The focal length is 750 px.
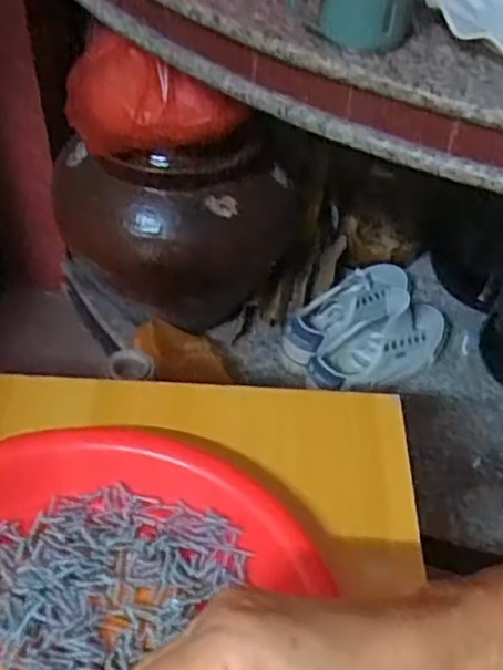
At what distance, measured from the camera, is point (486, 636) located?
0.247 metres

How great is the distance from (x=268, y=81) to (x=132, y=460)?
318 millimetres

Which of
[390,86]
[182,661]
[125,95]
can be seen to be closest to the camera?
[182,661]

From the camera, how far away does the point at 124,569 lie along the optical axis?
349 mm

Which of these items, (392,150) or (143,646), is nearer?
(143,646)

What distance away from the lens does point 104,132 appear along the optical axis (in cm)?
80.2

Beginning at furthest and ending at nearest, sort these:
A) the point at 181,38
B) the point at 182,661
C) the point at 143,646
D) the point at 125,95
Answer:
the point at 125,95 > the point at 181,38 > the point at 143,646 > the point at 182,661

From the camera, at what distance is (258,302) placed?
101.5 centimetres

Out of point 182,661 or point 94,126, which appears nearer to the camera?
point 182,661

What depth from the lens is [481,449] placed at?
933 mm

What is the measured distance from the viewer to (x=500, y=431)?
951 millimetres

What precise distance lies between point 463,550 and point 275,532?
565 mm

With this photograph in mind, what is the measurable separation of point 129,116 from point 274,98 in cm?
25.4

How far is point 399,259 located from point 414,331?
0.167 metres

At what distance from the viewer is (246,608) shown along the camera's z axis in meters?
0.249

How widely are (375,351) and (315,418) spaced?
570 mm

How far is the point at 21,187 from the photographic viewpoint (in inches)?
41.05

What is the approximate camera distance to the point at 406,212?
1.038 m

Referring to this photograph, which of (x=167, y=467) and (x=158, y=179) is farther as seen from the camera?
(x=158, y=179)

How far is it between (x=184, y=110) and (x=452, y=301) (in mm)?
547

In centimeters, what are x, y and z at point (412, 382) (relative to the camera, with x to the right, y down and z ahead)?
(21.4, 6.3, 98.0)

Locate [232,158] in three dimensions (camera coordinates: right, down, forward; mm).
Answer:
(-20, -192, 818)

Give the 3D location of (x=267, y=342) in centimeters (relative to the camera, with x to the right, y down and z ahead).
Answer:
(2.2, 1.1, 100.9)
